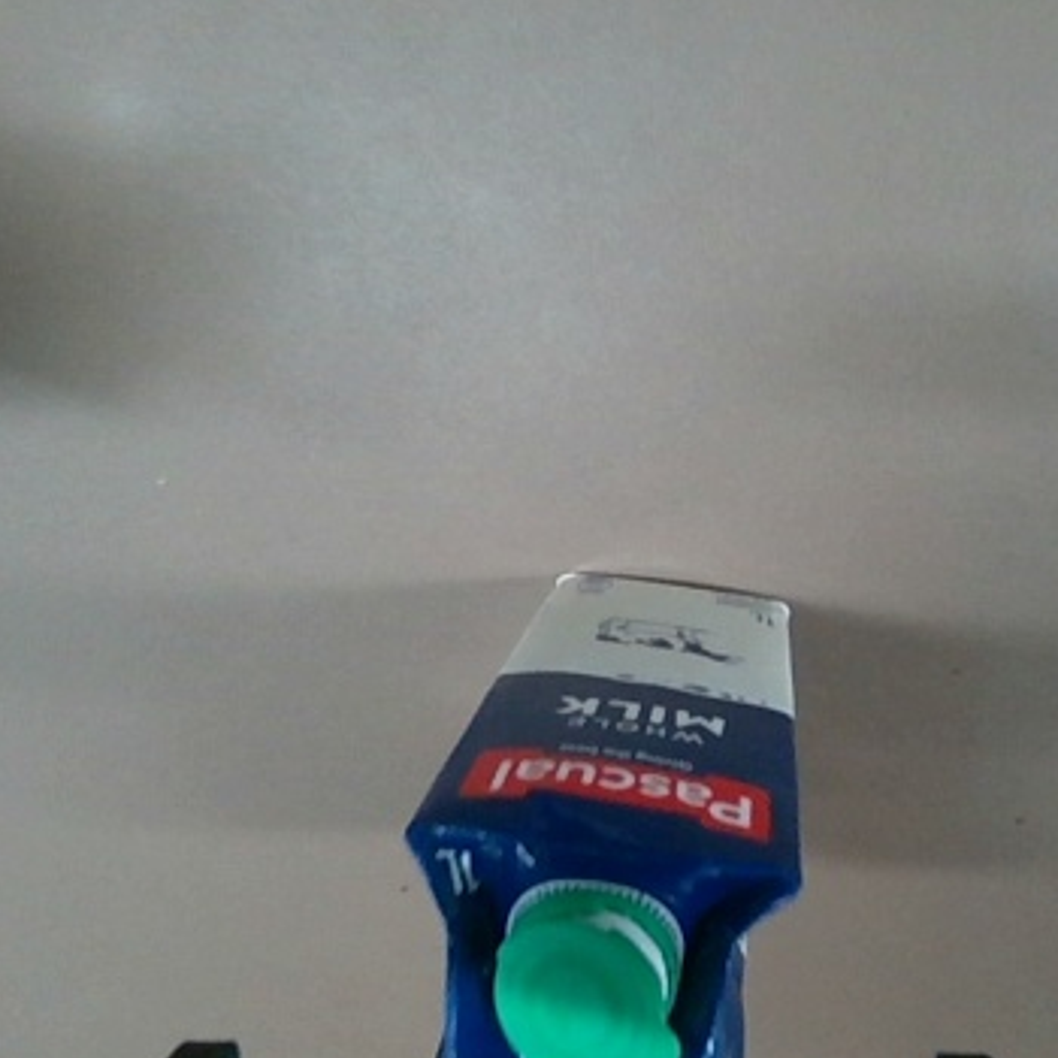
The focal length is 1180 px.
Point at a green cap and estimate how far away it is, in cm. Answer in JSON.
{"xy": [587, 956], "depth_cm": 18.1}
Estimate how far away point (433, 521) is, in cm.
37.4
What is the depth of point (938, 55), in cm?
32.5
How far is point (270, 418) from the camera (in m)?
0.37
